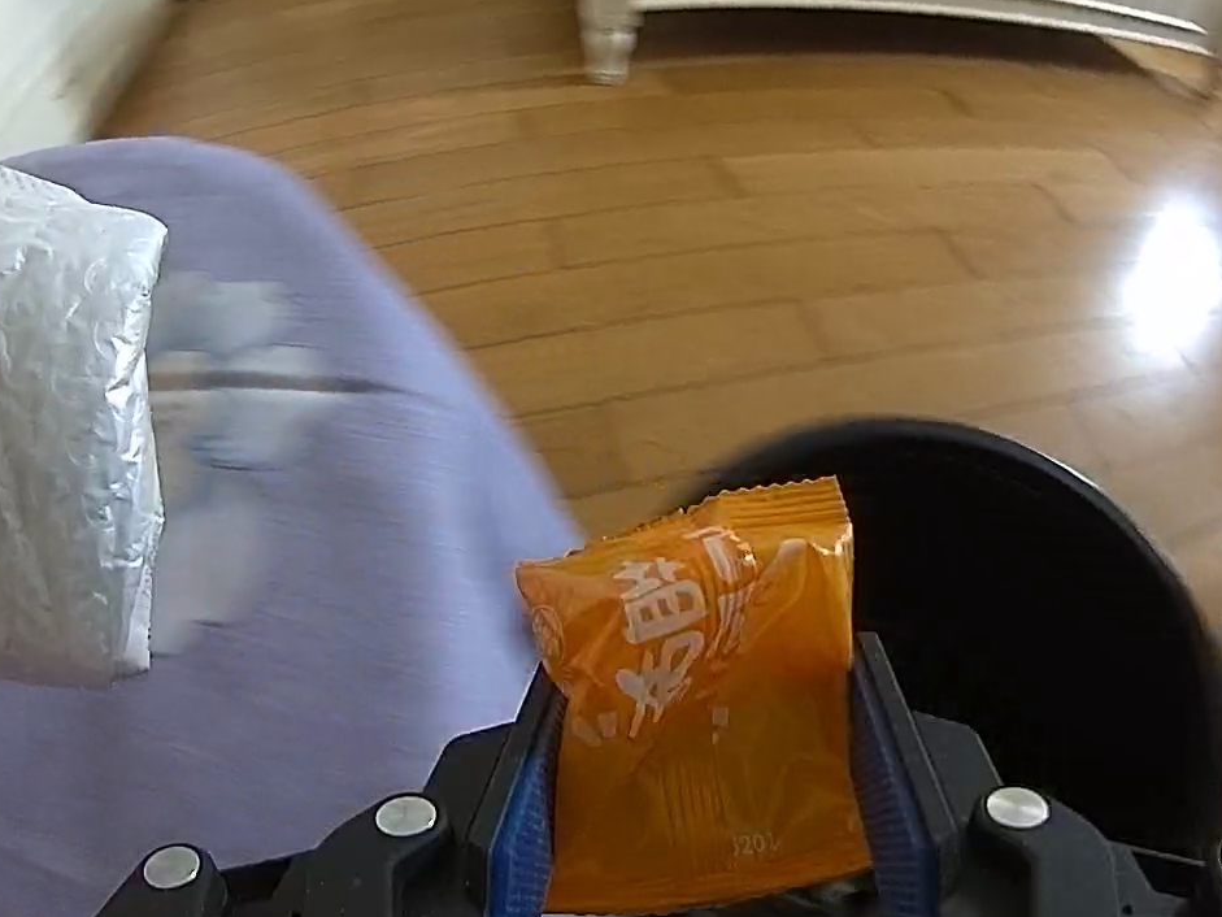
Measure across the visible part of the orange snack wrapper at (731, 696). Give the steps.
Actual size ≈ 3.8 cm
Endpoints: (564, 709), (850, 688)
Size in pixels = √((850 − 564)² + (709 − 688)²) = 287 px
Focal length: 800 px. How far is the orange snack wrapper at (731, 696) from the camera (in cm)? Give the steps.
Depth = focal length × actual size / size in pixels = 800 × 3.8 / 287 = 10.6 cm
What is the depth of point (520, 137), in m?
1.22
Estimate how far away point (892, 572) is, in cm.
40.0
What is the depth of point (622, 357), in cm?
93.8
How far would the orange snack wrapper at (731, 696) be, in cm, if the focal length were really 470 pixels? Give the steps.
Depth = focal length × actual size / size in pixels = 470 × 3.8 / 287 = 6.2 cm
